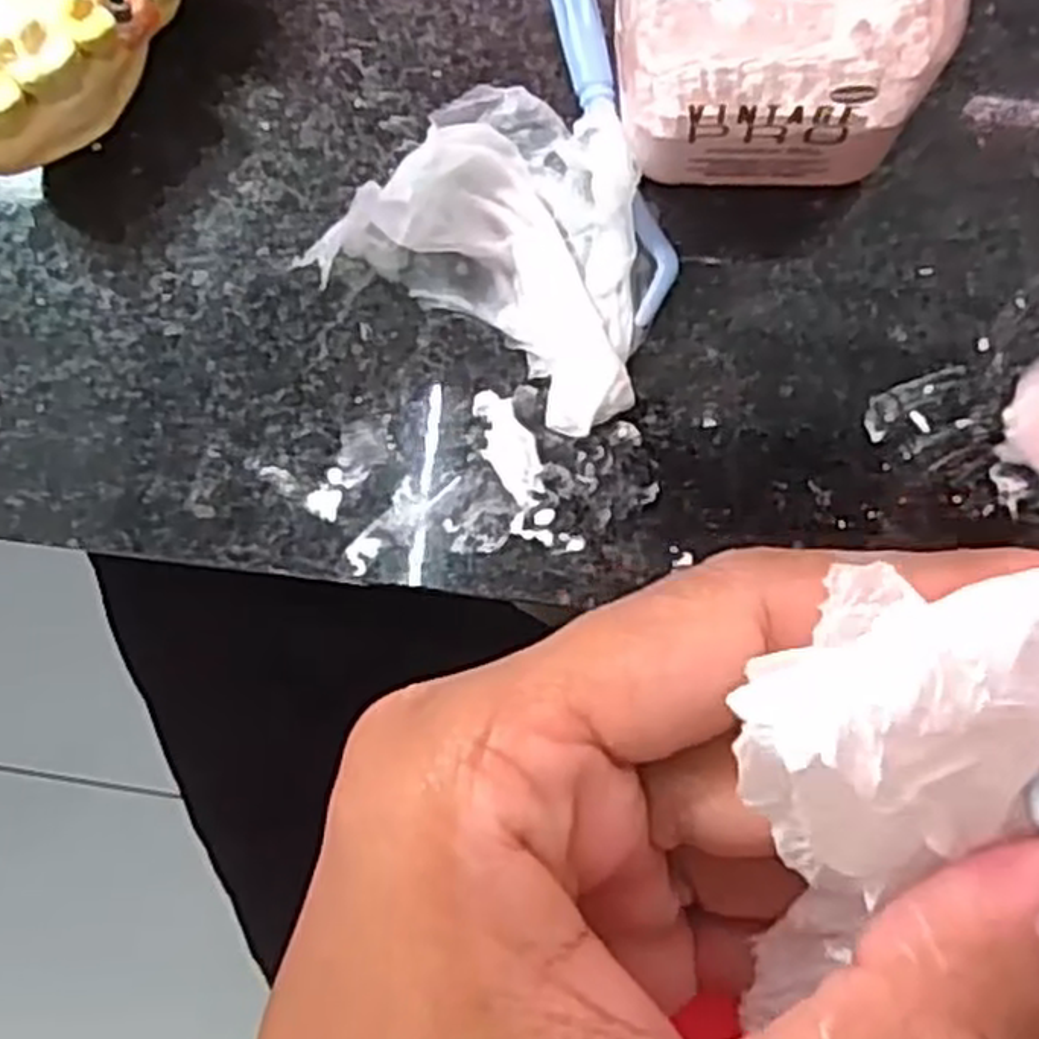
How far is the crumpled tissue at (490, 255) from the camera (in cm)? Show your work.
Opposite edges: (545, 103), (547, 426)
Actual size ≈ 5.1 cm
Apparent size = √((547 - 545)² + (426 - 103)²) = 323 px
Focal length ≈ 1050 px
Distance = focal length × actual size / apparent size = 1050 × 5.1 / 323 = 16.6 cm
